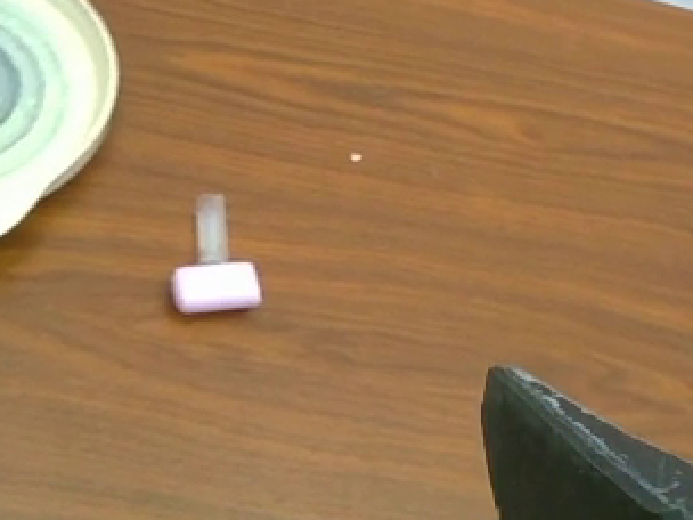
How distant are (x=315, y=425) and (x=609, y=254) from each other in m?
0.218

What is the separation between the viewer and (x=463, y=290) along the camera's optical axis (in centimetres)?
48.8

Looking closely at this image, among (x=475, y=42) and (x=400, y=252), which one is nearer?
(x=400, y=252)

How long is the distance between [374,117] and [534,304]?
5.68 inches

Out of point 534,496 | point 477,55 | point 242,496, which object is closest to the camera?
point 534,496

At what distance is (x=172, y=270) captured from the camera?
1.447 ft

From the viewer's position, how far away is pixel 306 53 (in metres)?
0.547

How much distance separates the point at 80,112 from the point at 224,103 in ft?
0.284

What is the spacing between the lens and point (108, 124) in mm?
474

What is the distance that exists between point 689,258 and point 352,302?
22.2 cm

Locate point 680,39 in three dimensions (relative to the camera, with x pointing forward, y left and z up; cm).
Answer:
(66.3, -24.2, 16.1)

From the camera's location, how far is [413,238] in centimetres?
49.7

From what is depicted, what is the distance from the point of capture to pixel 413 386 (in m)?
0.449

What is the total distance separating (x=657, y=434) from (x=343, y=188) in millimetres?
211

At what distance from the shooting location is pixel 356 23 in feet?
1.882

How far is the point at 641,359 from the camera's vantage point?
0.501 m

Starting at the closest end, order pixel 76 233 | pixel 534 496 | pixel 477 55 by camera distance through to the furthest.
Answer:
1. pixel 534 496
2. pixel 76 233
3. pixel 477 55

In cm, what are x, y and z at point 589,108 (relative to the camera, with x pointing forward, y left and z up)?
(59.5, -15.8, 10.0)

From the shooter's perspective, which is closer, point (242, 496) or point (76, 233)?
point (242, 496)

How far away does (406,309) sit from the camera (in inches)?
18.58

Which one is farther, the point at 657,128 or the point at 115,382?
the point at 657,128

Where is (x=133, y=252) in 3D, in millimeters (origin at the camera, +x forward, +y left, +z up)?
(440, 107, 4)

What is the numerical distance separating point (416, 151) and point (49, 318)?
0.236 m
